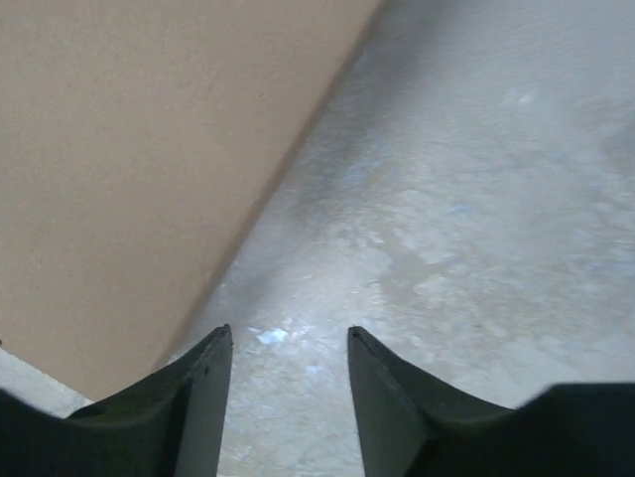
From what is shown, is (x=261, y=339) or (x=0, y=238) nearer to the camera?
(x=0, y=238)

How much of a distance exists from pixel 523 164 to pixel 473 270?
58 mm

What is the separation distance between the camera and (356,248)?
8.93 inches

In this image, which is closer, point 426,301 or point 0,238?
point 0,238

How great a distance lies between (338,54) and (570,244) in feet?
0.523

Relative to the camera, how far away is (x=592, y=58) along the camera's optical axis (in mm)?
207

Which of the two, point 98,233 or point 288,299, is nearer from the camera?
point 98,233

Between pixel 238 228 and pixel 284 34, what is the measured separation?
0.069m

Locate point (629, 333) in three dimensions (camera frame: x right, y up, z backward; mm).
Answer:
(167, -51, -236)

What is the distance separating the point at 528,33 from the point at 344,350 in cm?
18.1

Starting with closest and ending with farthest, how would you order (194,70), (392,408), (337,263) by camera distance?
(392,408) → (194,70) → (337,263)

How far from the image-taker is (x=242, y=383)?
24.4cm

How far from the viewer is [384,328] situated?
0.776ft

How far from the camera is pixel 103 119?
0.151 m

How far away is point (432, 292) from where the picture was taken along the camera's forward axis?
9.13 inches

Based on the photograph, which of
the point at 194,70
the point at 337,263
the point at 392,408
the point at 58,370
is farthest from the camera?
the point at 337,263

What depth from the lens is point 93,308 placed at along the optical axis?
16.7cm

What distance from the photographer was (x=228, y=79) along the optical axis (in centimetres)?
14.9

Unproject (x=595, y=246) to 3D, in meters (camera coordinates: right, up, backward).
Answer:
(0.142, -0.004, -0.226)

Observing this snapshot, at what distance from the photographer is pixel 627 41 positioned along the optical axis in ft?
0.675

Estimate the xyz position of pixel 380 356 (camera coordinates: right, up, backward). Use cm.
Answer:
(1.6, -3.0, -11.0)

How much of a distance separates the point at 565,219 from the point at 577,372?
87 mm

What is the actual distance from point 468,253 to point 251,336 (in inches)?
4.90
